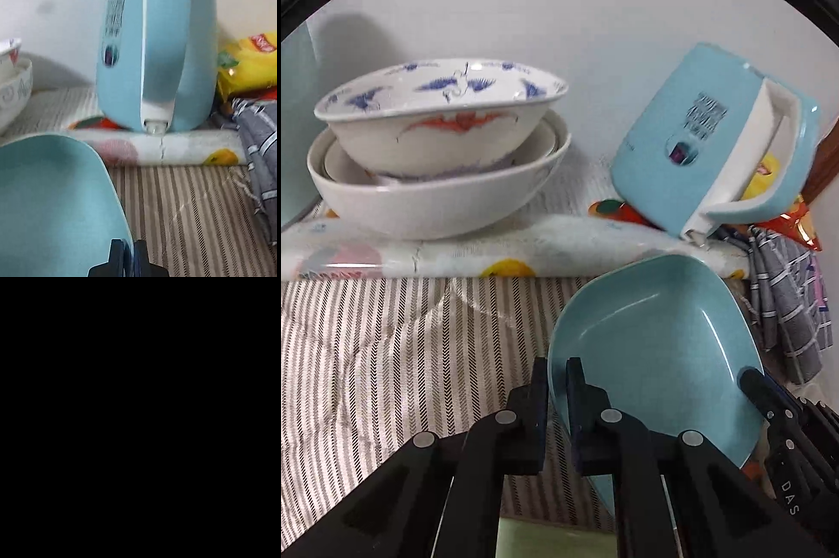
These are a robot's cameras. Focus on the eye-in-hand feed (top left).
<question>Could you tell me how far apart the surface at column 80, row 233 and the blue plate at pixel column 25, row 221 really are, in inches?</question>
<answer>1.7</answer>
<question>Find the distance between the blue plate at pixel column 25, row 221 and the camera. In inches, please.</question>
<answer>5.8</answer>
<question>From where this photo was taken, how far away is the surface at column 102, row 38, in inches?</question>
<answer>9.2</answer>
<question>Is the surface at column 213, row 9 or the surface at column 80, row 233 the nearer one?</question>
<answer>surface at column 80, row 233</answer>
